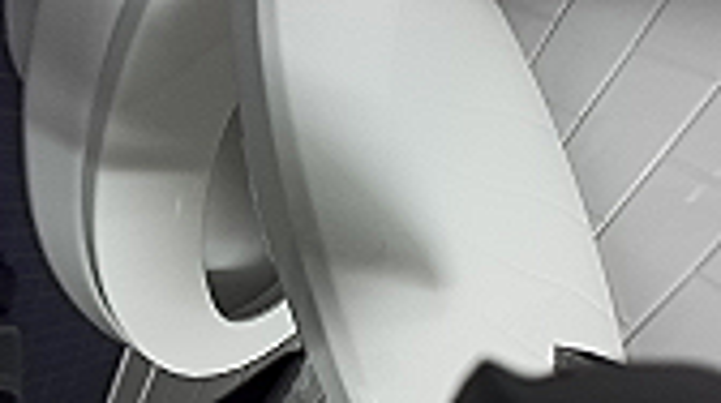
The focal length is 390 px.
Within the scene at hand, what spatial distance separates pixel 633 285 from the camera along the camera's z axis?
1.387 ft

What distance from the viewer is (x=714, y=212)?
388 mm

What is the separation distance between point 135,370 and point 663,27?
46.74 inches

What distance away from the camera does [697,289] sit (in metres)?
0.394

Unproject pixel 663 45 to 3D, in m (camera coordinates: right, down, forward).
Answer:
(0.319, -0.174, 0.396)

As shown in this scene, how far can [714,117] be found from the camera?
382 mm

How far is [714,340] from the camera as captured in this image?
1.291ft

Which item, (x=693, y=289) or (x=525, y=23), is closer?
(x=693, y=289)

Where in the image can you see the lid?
(418, 195)

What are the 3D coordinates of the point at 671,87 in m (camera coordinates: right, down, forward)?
(0.327, -0.129, 0.394)

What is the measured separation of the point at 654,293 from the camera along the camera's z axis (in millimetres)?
412

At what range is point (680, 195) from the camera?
1.304 feet

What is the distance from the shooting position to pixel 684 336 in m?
0.403

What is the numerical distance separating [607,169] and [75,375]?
44.48 inches

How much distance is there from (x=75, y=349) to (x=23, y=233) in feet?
1.153

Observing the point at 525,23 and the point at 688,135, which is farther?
the point at 525,23

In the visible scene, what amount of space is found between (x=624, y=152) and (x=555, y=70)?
12.2 centimetres

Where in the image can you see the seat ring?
(139, 267)
